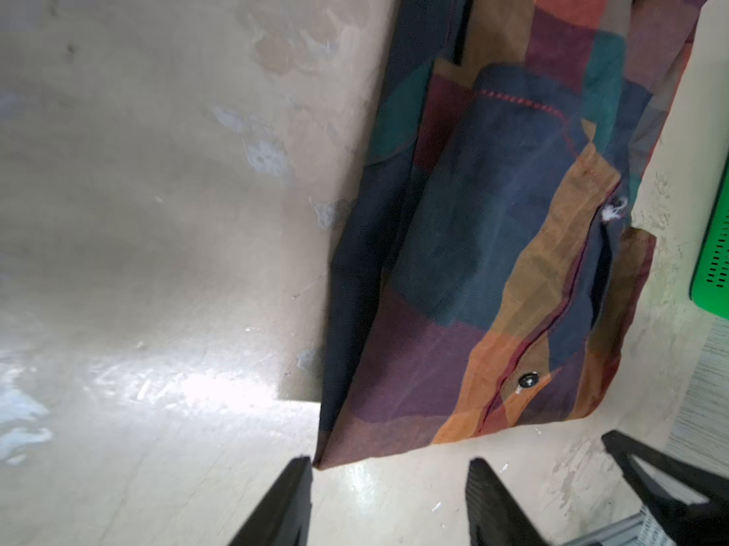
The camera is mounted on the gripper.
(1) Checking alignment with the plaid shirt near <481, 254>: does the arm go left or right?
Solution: right
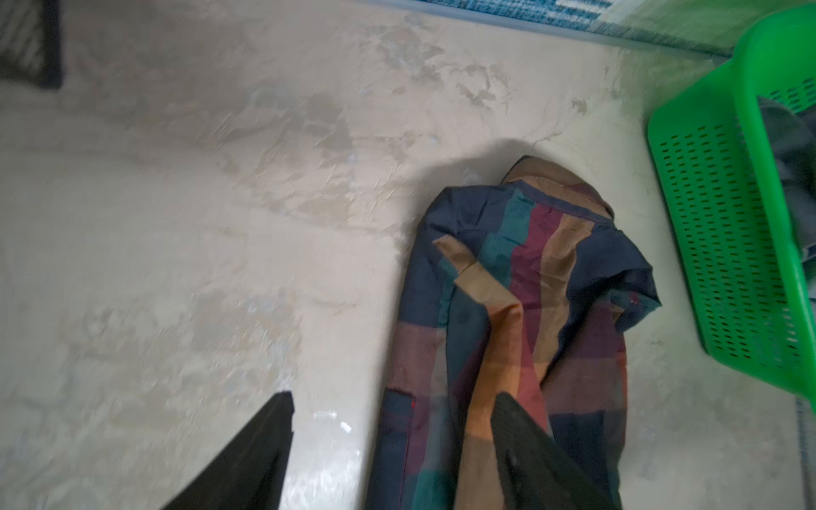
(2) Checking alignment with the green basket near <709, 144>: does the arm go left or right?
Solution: right
